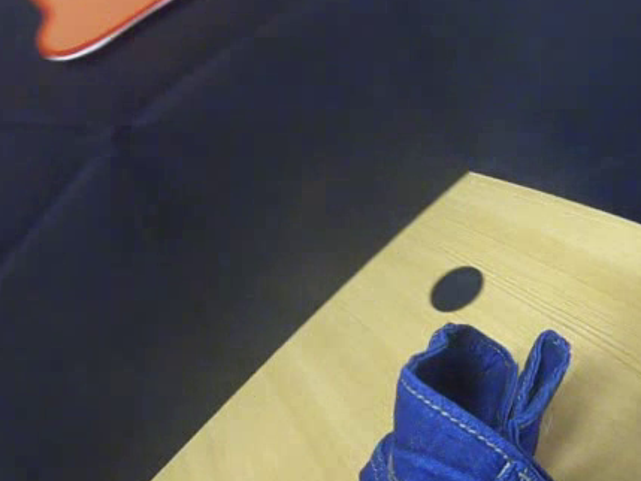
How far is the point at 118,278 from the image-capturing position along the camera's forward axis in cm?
39.2

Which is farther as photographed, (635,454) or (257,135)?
(257,135)

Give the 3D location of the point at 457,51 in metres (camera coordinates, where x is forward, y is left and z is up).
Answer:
(0.445, -0.127, 0.228)

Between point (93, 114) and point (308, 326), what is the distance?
0.329 meters

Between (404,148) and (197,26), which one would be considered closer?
(197,26)

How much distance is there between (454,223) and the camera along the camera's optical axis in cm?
48.9

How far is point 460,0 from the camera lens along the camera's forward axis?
41.5 centimetres

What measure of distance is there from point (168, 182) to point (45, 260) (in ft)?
0.409

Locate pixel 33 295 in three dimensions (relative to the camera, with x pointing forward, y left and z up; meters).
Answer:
(0.356, 0.247, -0.035)

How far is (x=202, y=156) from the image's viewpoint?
389 mm

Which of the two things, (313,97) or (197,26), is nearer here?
(197,26)

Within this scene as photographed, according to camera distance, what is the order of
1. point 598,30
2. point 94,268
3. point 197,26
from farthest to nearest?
point 598,30 > point 94,268 > point 197,26

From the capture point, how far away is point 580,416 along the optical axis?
0.782 ft

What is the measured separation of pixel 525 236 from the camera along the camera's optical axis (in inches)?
15.93

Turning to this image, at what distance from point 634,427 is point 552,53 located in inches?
17.40

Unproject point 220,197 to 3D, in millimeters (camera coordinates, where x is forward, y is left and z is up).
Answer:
(411, 87, 44)

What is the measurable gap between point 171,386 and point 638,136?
626 mm

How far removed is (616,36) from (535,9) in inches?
3.85

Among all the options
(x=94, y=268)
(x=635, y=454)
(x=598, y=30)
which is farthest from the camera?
(x=598, y=30)

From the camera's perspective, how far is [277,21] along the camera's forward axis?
1.198 feet

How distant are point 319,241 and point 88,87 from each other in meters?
0.280

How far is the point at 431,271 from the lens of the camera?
0.452 m

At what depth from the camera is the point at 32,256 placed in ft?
1.134
